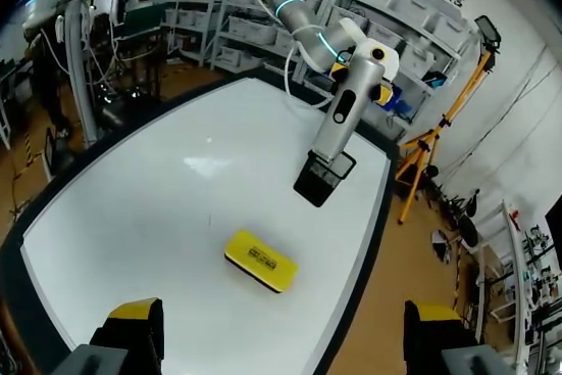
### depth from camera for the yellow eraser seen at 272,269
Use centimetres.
30.6

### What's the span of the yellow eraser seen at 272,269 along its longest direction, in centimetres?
11.2

